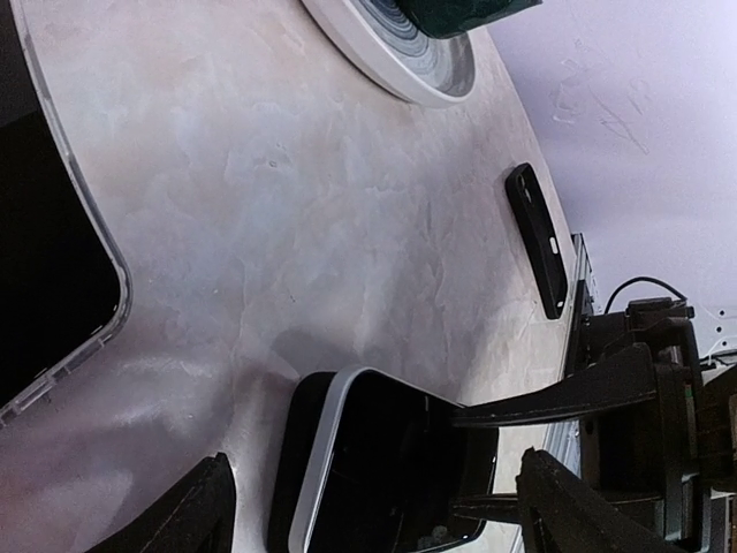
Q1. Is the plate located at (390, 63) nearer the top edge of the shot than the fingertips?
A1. Yes.

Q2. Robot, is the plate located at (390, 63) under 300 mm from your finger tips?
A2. Yes.

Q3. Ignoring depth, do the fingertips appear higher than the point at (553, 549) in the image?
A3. Yes.

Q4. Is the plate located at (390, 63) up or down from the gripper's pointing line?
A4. Up.

